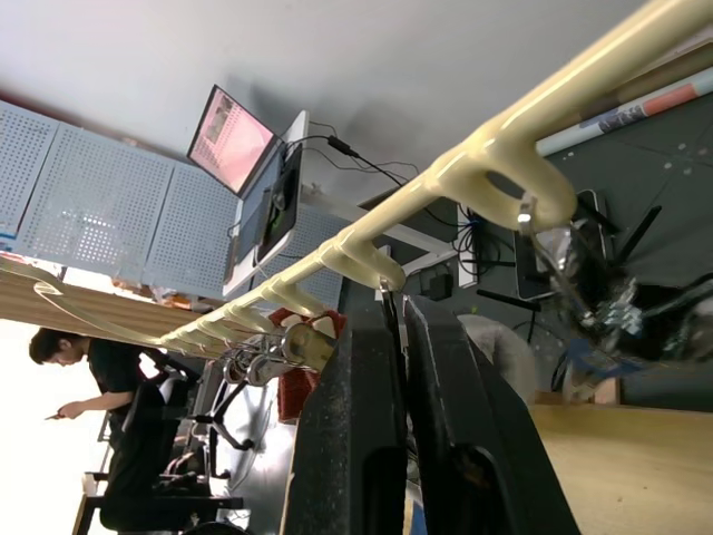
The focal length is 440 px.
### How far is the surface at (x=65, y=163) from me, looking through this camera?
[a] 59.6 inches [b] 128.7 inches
a

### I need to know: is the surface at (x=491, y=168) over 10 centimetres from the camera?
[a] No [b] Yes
a

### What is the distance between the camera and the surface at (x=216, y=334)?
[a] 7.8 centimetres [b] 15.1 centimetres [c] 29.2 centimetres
b

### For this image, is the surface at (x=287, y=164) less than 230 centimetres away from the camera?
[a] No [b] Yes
b

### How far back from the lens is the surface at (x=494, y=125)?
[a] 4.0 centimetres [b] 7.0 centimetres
b

